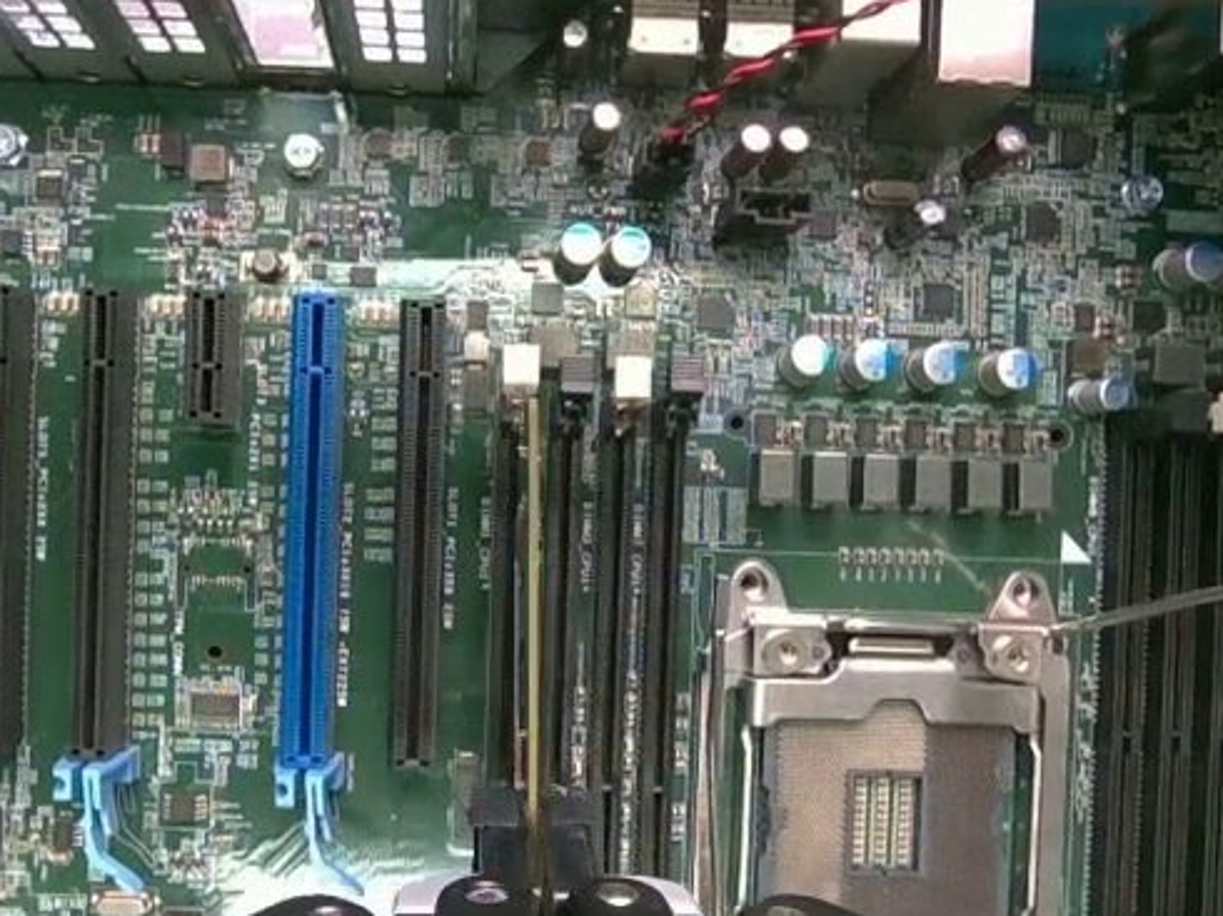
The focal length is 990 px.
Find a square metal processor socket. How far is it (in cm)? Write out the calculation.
Position in the image: (897, 782)
Edges: (718, 769), (1060, 774)
Span in pixels = √((1060 − 718)² + (774 − 769)²) = 342 px
True span ≈ 7.1 cm
Distance = focal length × true span ÷ span in pixels = 990 × 7.1 ÷ 342 = 20.6 cm
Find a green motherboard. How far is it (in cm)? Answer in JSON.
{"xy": [210, 657], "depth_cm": 19.6}
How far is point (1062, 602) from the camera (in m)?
0.201
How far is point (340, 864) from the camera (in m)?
0.196
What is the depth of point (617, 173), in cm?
19.8
